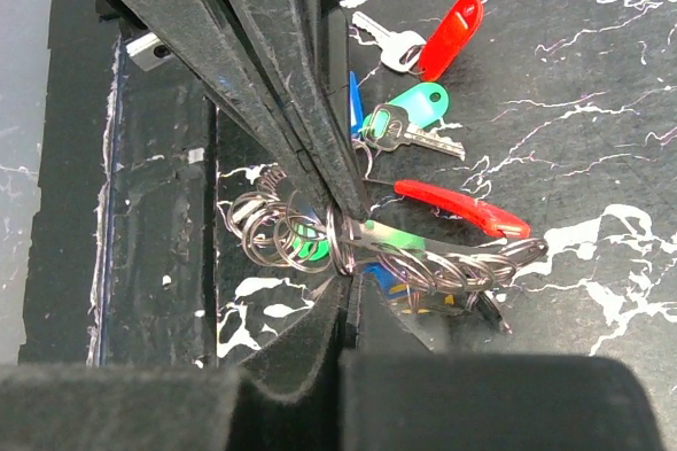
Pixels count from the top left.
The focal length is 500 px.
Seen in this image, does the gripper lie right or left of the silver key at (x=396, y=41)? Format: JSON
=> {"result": "left"}
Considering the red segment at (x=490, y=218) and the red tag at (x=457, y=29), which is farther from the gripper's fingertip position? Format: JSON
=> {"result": "red tag"}
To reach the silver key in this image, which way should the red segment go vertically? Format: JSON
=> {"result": "up"}
